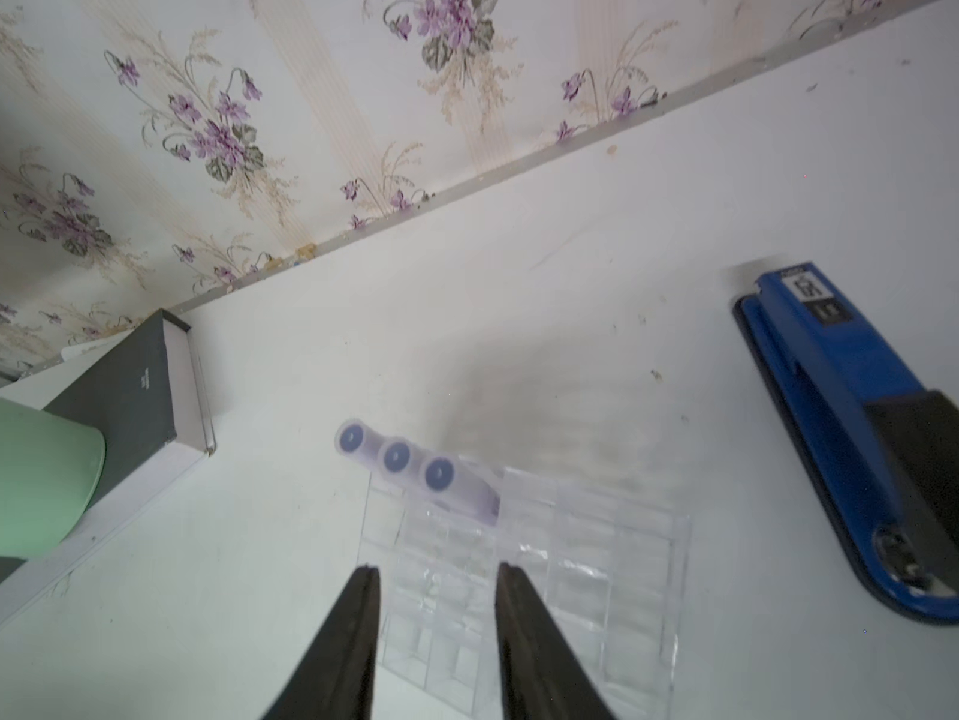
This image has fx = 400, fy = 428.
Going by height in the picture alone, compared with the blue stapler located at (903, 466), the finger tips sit lower.
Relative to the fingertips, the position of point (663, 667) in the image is lower.
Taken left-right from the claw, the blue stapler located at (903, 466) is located 18 cm to the right.
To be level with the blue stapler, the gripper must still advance 6 cm.
